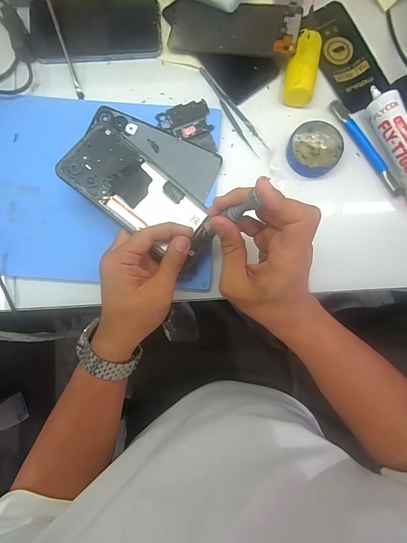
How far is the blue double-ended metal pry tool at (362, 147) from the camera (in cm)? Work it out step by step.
Edge pixels: (332, 101), (400, 195)
Physical span across the view ≈ 14.3 cm
Span in the image = √((400 - 332)² + (195 - 101)²) = 116 px
Focal length ≈ 300 px
Distance from the camera = focal length × physical span / span in the image = 300 × 14.3 / 116 = 37.0 cm
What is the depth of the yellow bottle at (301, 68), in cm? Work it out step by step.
Edge pixels: (309, 29), (294, 108)
Physical span across the view ≈ 9.7 cm
Span in the image = √((309 - 294)² + (108 - 29)²) = 80 px
Distance from the camera = focal length × physical span / span in the image = 300 × 9.7 / 80 = 36.4 cm
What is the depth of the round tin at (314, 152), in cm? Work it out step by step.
Edge pixels: (285, 149), (343, 149)
Physical span across the view ≈ 7.0 cm
Span in the image = 343 - 285 = 58 px
Distance from the camera = focal length × physical span / span in the image = 300 × 7.0 / 58 = 36.2 cm
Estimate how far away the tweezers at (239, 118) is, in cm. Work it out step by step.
Edge pixels: (199, 71), (268, 158)
Physical span across the view ≈ 13.8 cm
Span in the image = √((268 - 199)² + (158 - 71)²) = 111 px
Distance from the camera = focal length × physical span / span in the image = 300 × 13.8 / 111 = 37.3 cm
